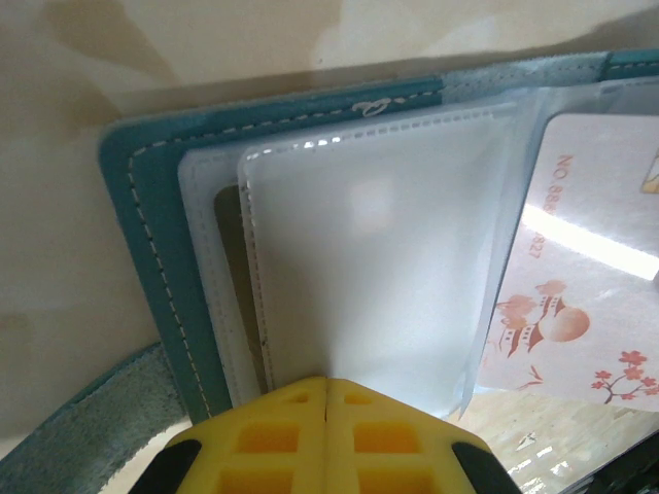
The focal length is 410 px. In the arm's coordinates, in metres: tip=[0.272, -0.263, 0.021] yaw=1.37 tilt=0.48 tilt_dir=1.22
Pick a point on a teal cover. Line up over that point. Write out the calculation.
Teal cover: pixel (133, 237)
Going straight down, the gripper lands at: (310, 373)
Gap right in the picture: about -0.031 m
Gap up in the picture: about 0.048 m
Picture right, in the arm's axes = (cos(yaw), sin(yaw)) = (cos(1.37), sin(1.37)) = (0.199, 0.980)
Picture up, in the arm's axes = (-sin(yaw), cos(yaw)) = (-0.980, 0.199)
Move = gap right * picture right + gap up * picture up = -0.031 * (0.199, 0.980) + 0.048 * (-0.980, 0.199) = (-0.053, -0.021) m
Target = tip + move = (0.272, -0.263) + (-0.053, -0.021) = (0.219, -0.284) m
Length of the move = sqrt((-0.053)^2 + (-0.021)^2) = 0.057 m
Lined up already (within 0.02 m)? 0.057 >= 0.02, so no
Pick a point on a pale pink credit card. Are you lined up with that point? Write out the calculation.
Pale pink credit card: pixel (588, 309)
Going straight down, the gripper lands at: (310, 373)
Gap right in the picture: about 0.069 m
Gap up in the picture: about 0.011 m
Picture right, in the arm's axes = (cos(yaw), sin(yaw)) = (cos(1.37), sin(1.37)) = (0.199, 0.980)
Picture up, in the arm's axes = (-sin(yaw), cos(yaw)) = (-0.980, 0.199)
Move = gap right * picture right + gap up * picture up = 0.069 * (0.199, 0.980) + 0.011 * (-0.980, 0.199) = (0.003, 0.070) m
Target = tip + move = (0.272, -0.263) + (0.003, 0.070) = (0.275, -0.193) m
Length of the move = sqrt(0.003^2 + 0.070^2) = 0.070 m
Lined up (within 0.02 m)? 0.070 >= 0.02, so no
